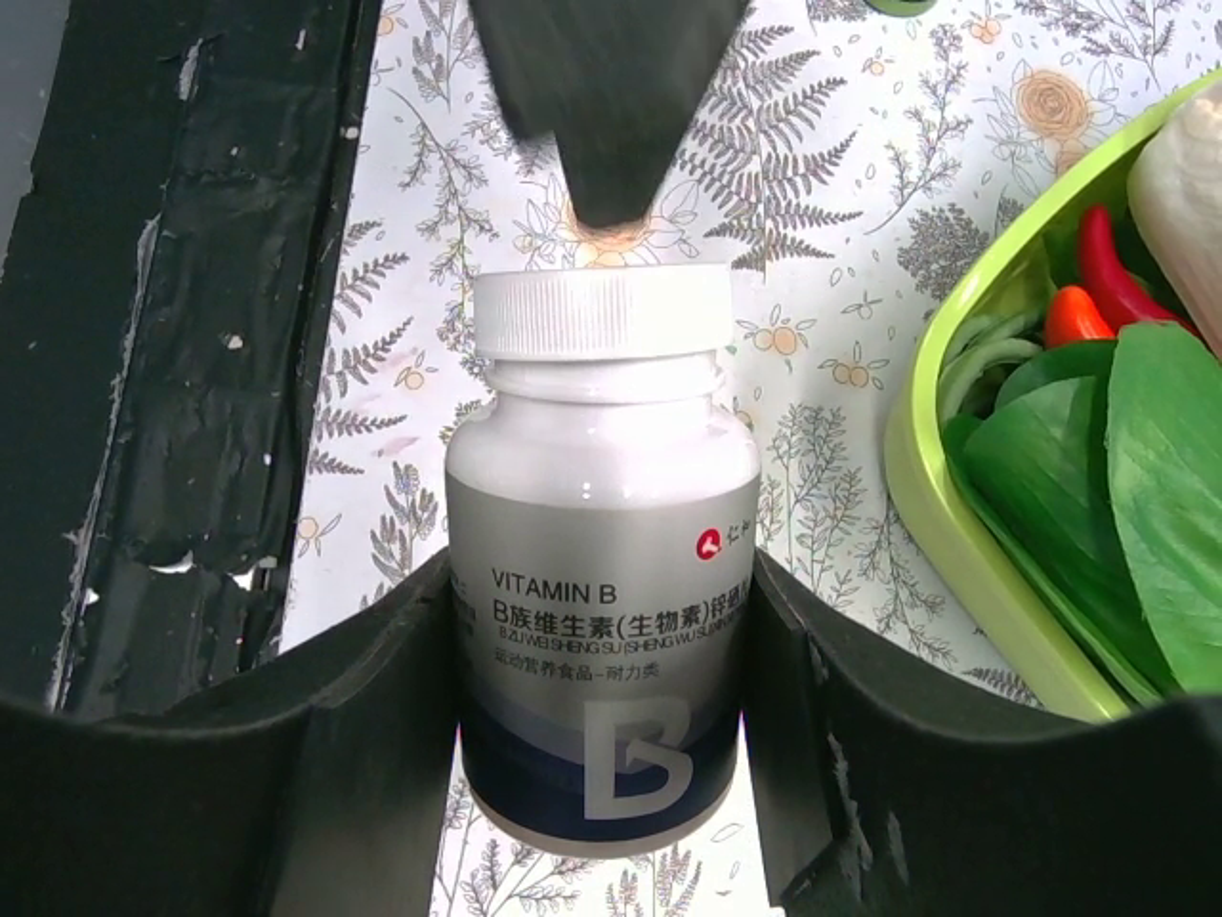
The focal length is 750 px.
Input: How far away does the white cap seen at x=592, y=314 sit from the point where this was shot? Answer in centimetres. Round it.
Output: 10 centimetres.
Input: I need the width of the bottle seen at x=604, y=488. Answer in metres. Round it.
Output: 0.05 metres wide.
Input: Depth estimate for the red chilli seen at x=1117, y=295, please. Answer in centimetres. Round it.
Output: The red chilli seen at x=1117, y=295 sits about 27 centimetres away.
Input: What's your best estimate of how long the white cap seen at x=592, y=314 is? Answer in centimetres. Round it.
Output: It comes to about 4 centimetres.
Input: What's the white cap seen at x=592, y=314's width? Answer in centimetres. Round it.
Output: 1 centimetre wide.
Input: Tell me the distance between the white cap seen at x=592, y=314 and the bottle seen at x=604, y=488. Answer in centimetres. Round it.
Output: Best guess: 2 centimetres.
